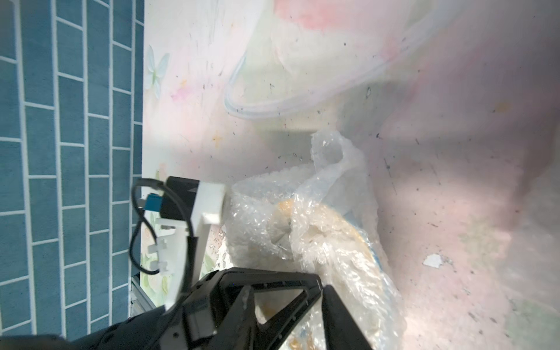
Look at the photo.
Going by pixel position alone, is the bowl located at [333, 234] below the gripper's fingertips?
No.
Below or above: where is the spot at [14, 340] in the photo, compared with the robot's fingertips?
Below.
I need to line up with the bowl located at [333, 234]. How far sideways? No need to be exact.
Right: 0.03 m.
